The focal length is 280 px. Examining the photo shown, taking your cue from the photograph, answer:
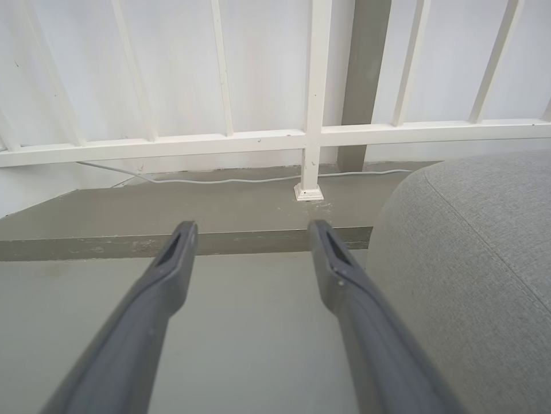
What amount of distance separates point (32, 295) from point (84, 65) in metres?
0.640

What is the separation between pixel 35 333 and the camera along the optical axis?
1.697 ft

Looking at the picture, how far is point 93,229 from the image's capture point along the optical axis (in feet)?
2.211

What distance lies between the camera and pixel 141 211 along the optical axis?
742mm

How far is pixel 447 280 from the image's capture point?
1.005 ft

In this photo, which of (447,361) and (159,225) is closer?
(447,361)

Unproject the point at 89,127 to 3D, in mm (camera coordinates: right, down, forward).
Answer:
(-581, -249, 812)

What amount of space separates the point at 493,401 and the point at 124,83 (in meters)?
0.988

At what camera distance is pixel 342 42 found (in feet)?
2.673

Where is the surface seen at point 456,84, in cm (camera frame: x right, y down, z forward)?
(49.0, -33.3, 81.6)

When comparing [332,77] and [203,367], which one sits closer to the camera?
[203,367]

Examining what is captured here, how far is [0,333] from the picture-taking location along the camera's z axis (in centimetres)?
51.0

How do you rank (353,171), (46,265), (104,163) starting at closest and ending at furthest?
(46,265) → (104,163) → (353,171)

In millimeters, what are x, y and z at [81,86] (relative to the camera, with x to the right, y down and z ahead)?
(-569, -355, 756)

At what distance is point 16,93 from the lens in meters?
0.641

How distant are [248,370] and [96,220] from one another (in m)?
0.548

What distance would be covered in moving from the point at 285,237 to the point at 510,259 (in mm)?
456

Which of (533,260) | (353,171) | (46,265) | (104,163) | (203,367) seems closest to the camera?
(533,260)

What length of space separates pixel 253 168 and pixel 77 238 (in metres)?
0.556

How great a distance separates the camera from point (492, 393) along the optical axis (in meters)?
0.242

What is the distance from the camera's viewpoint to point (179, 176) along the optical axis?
0.915 m

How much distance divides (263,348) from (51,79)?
2.381ft

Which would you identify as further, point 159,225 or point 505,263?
point 159,225
